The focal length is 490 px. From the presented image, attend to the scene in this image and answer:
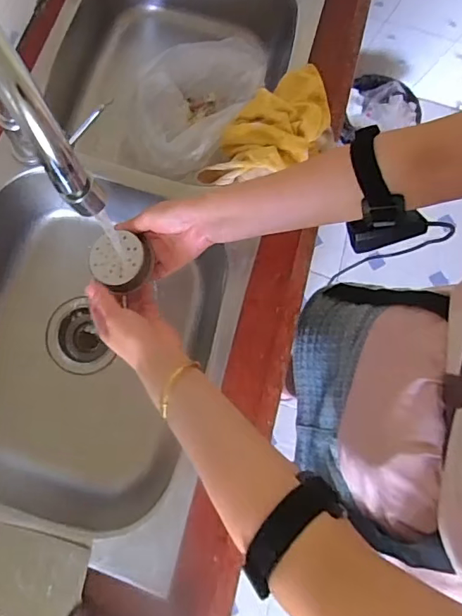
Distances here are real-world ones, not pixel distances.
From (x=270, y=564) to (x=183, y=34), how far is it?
30.15 inches

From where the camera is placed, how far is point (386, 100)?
130.2 centimetres

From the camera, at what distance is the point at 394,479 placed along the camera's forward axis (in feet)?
1.52

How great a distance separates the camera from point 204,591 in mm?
559

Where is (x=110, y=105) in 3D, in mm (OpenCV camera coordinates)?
(-202, -342, 736)

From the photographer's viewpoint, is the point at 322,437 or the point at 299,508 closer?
the point at 299,508

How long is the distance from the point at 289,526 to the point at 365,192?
271 millimetres

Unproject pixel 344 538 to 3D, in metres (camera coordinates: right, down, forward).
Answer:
(0.066, 0.136, 0.366)

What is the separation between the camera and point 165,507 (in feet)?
1.81

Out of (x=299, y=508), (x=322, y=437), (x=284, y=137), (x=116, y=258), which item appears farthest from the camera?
(x=322, y=437)

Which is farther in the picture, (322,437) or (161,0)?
(161,0)

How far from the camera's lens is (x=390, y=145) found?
438mm

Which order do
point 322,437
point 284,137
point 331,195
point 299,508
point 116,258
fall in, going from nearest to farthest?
point 299,508 → point 331,195 → point 116,258 → point 284,137 → point 322,437

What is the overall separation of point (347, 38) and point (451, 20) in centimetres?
74.2

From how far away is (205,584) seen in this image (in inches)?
22.01

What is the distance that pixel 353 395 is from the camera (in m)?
0.52

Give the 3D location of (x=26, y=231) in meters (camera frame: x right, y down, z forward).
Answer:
(-0.314, -0.122, 0.693)

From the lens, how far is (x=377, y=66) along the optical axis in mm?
1384

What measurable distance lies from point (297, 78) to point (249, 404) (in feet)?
1.40

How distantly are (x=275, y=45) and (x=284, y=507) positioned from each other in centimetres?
67.1

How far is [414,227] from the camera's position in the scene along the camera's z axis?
496 mm

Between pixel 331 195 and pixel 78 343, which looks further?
pixel 78 343

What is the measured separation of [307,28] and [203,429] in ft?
1.91
